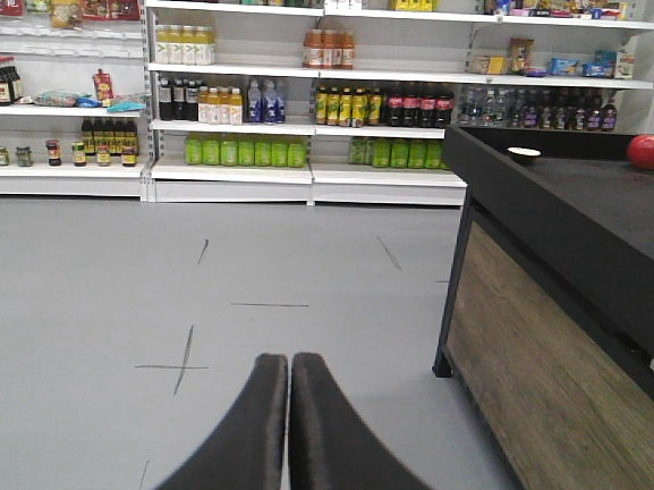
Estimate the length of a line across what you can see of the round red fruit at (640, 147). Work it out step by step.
True size ≈ 9.2 cm
Edges: (640, 134), (640, 169)
Apparent size = 169 − 134 = 35 px
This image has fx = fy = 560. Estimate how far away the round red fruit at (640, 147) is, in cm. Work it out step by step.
Distance = focal length × true size ÷ apparent size = 560 × 9.2 ÷ 35 = 147.2 cm
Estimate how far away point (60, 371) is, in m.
1.705
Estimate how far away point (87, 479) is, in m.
1.323
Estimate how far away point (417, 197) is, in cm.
321.4
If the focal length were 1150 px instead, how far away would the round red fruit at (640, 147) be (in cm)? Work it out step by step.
Distance = focal length × true size ÷ apparent size = 1150 × 9.2 ÷ 35 = 302.3 cm
